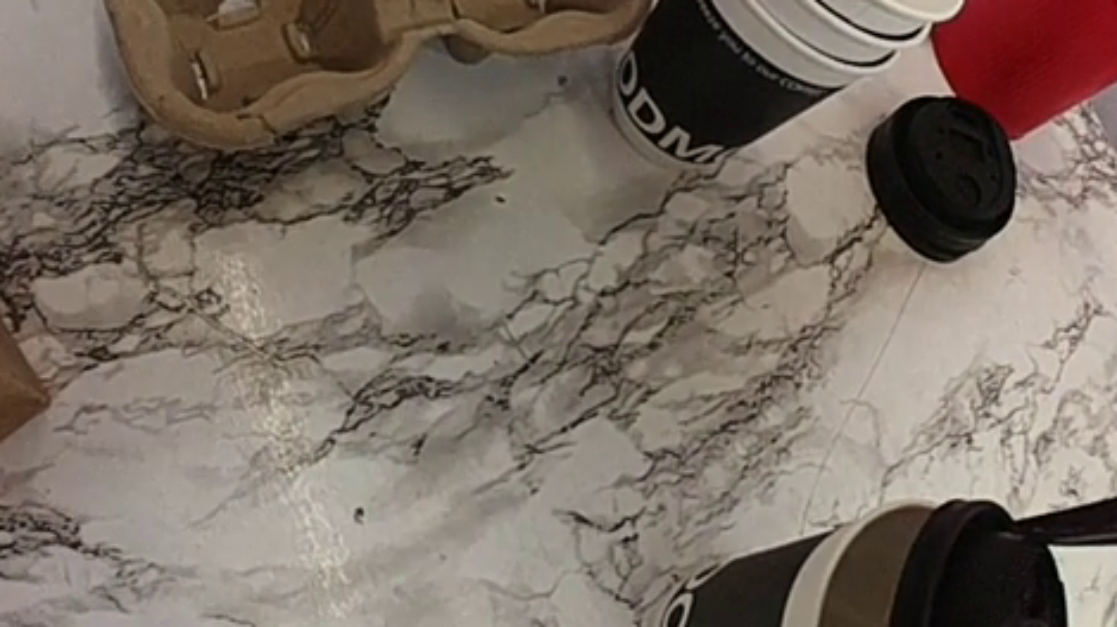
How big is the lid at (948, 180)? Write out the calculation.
True size ≈ 8.5 cm
Edges: (896, 110), (990, 236)
Apparent size = sqrt((990 - 896)^2 + (236 - 110)^2) = 157 px
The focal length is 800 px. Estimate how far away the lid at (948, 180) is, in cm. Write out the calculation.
Distance = focal length * true size / apparent size = 800 * 8.5 / 157 = 43.3 cm
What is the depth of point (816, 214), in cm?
39.1
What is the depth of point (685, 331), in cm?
32.9
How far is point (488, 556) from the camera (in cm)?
25.7
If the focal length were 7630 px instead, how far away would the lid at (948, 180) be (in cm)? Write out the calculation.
Distance = focal length * true size / apparent size = 7630 * 8.5 / 157 = 413.1 cm
